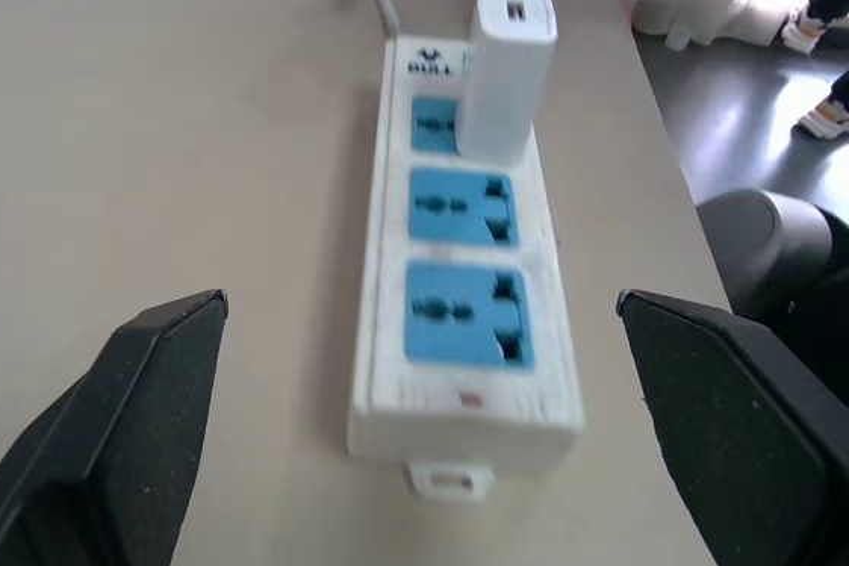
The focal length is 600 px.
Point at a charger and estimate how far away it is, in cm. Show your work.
Pixel: (510, 70)
Edges: (468, 64), (545, 76)
Size in pixels = √((545 − 468)² + (76 − 64)²) = 78 px
True size ≈ 2.2 cm
Depth = focal length × true size / size in pixels = 600 × 2.2 / 78 = 16.9 cm
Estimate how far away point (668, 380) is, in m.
0.09
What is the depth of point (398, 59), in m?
0.23
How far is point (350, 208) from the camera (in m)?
0.23
